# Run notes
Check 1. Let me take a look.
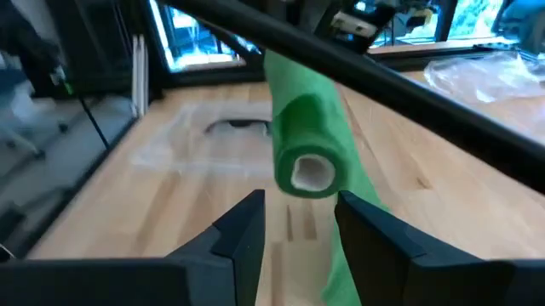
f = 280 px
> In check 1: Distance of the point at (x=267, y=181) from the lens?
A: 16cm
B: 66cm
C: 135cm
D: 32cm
D
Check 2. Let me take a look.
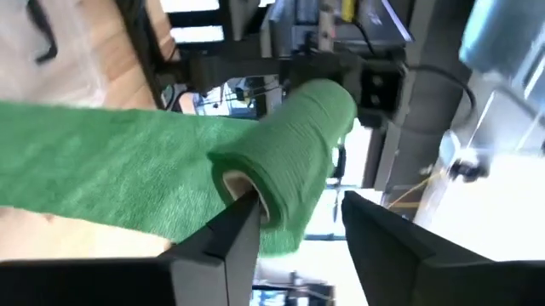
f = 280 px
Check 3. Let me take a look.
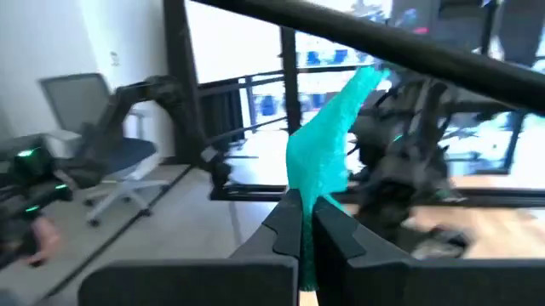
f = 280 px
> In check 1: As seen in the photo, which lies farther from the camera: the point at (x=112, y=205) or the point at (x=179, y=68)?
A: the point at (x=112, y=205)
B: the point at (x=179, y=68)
B
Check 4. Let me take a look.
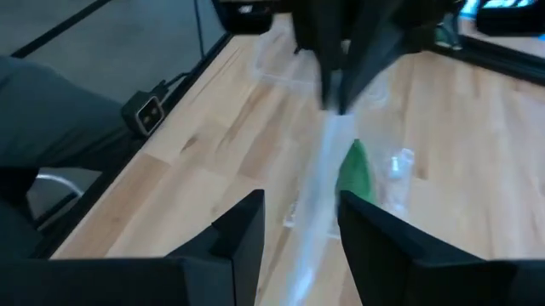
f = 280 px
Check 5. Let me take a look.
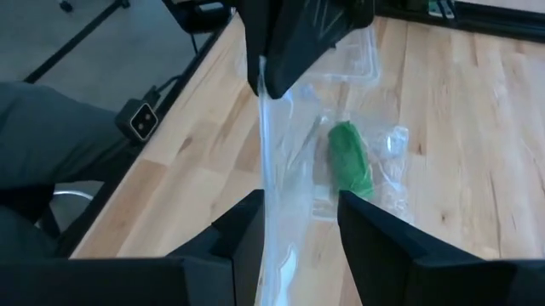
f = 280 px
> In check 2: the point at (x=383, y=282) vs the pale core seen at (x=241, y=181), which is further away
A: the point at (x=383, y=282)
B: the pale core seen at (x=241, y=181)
B
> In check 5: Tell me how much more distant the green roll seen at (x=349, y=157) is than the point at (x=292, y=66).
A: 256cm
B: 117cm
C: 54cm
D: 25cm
D
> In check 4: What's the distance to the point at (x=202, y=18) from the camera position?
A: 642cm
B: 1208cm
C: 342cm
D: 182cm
D
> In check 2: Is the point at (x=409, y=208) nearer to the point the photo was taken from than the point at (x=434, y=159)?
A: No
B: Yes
A
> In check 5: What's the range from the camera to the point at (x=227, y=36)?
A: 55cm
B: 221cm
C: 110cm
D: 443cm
A
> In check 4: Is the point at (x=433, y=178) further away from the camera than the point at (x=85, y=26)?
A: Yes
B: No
B
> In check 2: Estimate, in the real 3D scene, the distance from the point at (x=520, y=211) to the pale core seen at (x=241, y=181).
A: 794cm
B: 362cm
B
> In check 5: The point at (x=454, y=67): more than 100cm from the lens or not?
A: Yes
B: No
B
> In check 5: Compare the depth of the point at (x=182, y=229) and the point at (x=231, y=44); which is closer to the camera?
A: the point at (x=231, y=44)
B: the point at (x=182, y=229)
B
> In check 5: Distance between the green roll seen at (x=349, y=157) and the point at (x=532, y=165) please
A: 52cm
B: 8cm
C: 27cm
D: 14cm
C
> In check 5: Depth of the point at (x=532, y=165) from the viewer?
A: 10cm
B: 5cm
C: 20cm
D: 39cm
D
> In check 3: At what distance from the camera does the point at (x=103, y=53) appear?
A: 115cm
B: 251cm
B
